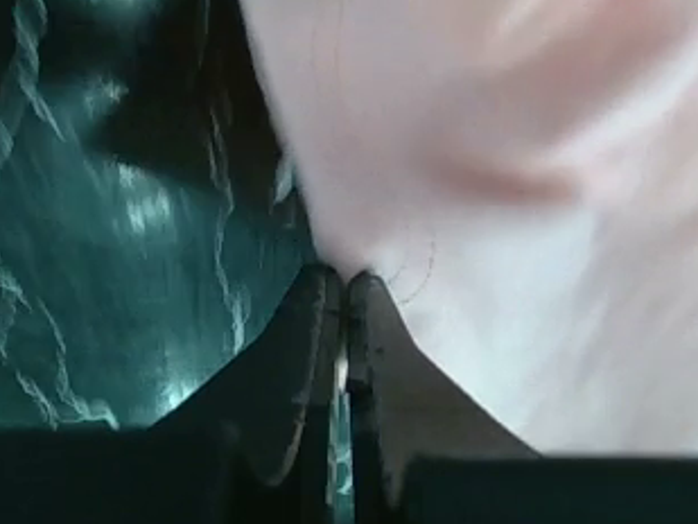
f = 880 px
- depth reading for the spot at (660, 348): 27.3 cm
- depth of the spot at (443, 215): 22.0 cm
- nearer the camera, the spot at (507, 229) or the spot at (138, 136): The spot at (138, 136)
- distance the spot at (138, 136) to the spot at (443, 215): 7.6 cm
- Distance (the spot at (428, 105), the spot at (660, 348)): 11.6 cm
